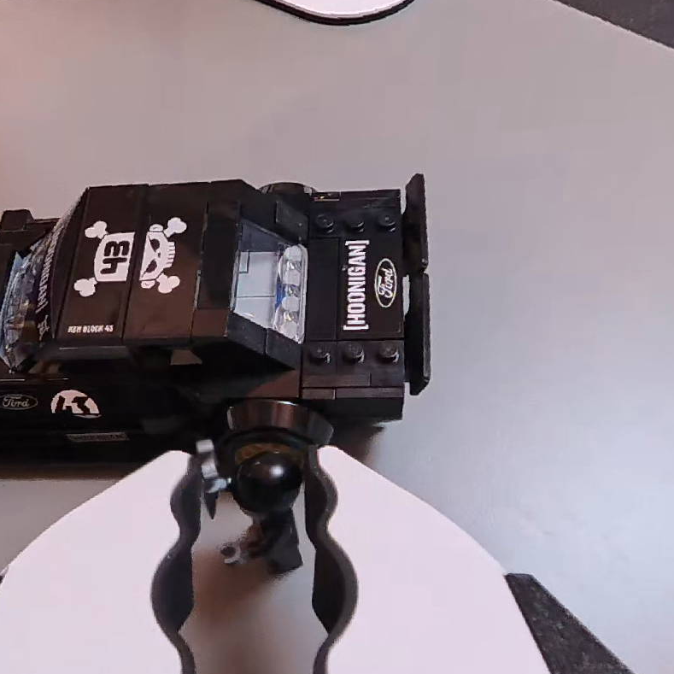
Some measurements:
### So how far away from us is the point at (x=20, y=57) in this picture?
around 29.4 cm

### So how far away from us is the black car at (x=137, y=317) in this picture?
around 16.1 cm

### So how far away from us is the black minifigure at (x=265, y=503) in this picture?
around 13.7 cm

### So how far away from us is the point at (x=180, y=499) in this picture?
around 10.8 cm

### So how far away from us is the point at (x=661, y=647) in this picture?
around 15.2 cm

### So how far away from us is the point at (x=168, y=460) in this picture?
around 11.6 cm

